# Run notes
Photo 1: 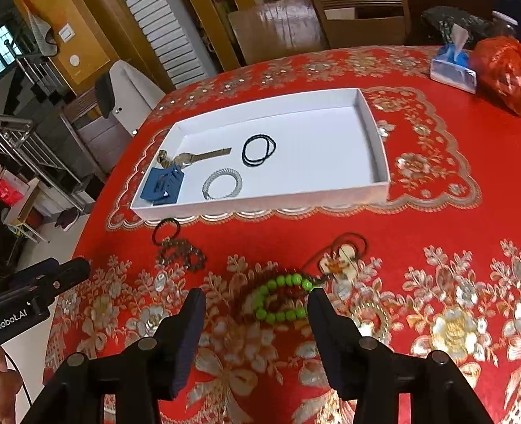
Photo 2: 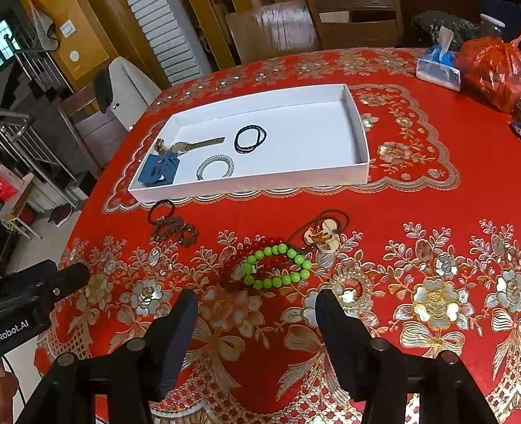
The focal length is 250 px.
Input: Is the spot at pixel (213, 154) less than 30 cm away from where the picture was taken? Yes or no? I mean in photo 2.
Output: no
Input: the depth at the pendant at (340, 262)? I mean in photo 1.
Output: Around 22.8 cm.
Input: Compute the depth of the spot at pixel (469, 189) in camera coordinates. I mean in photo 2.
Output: Somewhere near 23.5 cm.
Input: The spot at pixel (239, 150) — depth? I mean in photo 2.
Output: The depth is 36.5 cm.
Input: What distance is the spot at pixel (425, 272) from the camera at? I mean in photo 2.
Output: Close to 20.0 cm.
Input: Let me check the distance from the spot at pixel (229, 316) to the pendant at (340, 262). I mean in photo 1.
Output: Around 11.9 cm, point to point.
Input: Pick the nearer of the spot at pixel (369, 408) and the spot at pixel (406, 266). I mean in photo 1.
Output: the spot at pixel (369, 408)
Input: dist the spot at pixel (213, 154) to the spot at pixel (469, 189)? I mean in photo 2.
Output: Somewhere around 37.0 cm.
